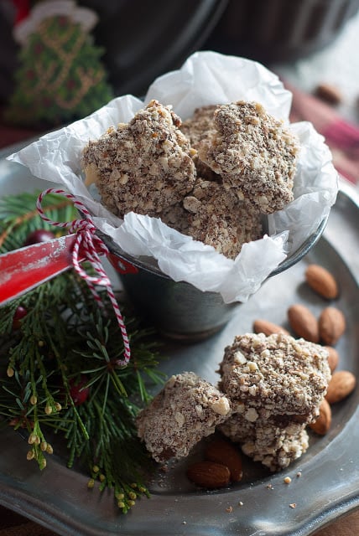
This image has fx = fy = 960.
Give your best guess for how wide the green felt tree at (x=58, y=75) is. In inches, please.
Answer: 3 inches wide.
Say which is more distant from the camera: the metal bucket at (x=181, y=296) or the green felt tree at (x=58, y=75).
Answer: That would be the green felt tree.
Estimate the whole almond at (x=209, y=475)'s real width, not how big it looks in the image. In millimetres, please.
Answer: Approximately 13 millimetres.
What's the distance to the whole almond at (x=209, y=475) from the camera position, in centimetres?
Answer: About 45 centimetres.
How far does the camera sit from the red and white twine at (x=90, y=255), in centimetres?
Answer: The camera is 45 centimetres from the red and white twine at (x=90, y=255).
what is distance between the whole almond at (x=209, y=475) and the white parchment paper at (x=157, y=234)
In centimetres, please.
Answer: 12 centimetres or so.
